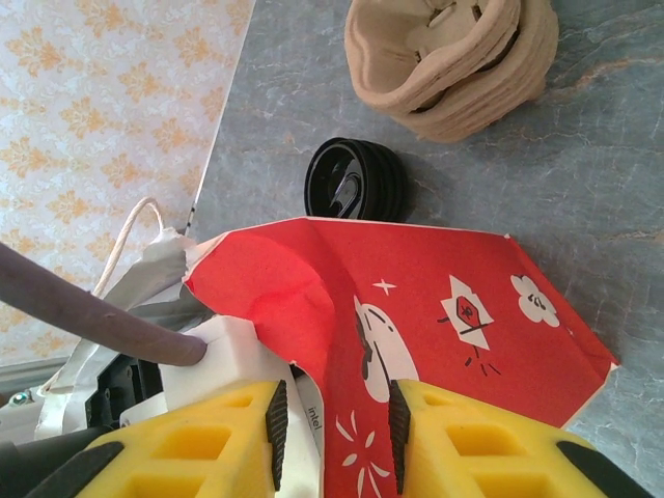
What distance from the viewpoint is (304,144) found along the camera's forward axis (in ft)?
1.541

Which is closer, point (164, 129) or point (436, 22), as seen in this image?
point (436, 22)

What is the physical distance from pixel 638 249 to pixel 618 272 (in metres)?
0.018

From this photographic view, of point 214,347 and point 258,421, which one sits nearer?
point 258,421

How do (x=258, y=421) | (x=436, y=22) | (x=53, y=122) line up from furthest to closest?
(x=53, y=122) > (x=436, y=22) > (x=258, y=421)

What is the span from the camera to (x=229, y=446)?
0.205 feet

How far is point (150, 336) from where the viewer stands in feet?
0.282

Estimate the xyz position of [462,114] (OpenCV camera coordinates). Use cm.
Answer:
(7.7, -8.0, 24.6)

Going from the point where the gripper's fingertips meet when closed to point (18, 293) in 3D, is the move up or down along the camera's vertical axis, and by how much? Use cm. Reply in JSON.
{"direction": "up", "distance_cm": 2.7}

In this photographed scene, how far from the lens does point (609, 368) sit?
242mm

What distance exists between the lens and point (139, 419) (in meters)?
0.138

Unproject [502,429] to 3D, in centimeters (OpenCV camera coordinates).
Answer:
(2.8, 3.1, 6.8)

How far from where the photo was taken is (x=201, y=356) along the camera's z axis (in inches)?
3.77

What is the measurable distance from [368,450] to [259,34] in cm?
55.8

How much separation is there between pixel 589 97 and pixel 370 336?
0.240 m

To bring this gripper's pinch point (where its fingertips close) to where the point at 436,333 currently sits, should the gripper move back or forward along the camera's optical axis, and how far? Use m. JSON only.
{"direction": "forward", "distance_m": 0.063}

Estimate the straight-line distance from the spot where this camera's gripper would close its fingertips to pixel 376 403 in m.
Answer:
0.025

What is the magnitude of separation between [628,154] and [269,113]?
396mm

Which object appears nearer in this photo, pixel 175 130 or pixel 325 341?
pixel 325 341

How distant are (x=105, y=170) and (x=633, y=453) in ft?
2.313

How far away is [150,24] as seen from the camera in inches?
21.97

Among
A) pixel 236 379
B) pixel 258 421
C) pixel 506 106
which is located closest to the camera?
pixel 258 421

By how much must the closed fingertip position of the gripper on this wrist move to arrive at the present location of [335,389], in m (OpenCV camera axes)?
(-0.001, 0.002, 0.011)

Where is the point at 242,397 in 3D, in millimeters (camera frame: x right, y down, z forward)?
(-19, 30, 80)

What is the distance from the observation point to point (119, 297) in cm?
13.9

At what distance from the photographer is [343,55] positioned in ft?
1.395

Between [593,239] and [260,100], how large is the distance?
0.424 meters
